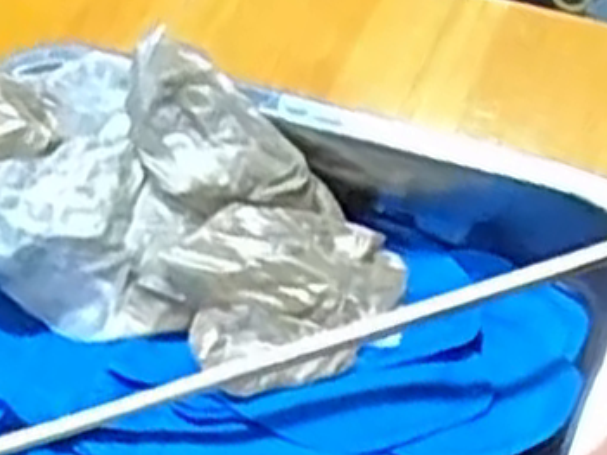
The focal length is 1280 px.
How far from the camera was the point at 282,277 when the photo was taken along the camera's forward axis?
0.427 meters

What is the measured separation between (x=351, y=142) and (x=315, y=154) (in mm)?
16

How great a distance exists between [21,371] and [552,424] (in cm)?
17.6

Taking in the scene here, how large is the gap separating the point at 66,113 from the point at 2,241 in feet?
0.188

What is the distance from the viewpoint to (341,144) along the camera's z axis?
0.460 m

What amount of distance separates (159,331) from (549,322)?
0.132m

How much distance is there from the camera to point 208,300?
1.417ft

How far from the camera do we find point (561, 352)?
1.364ft

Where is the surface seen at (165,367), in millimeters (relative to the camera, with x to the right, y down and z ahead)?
(-45, 46, 422)

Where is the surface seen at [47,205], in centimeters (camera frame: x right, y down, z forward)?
(-9.0, -0.8, 45.6)

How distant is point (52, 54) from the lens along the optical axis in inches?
19.57

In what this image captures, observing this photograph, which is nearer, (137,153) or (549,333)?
(549,333)

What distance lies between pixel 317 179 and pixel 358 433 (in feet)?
0.351

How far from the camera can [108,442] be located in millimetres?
396

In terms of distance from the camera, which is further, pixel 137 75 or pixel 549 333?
pixel 137 75

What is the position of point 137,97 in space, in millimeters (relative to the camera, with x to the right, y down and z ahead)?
(-60, -47, 468)

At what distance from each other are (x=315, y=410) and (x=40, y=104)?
16.4 centimetres

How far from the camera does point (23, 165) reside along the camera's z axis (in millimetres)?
463

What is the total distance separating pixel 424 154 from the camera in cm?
44.7

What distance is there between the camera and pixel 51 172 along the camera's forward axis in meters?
0.464

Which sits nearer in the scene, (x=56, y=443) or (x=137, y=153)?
(x=56, y=443)
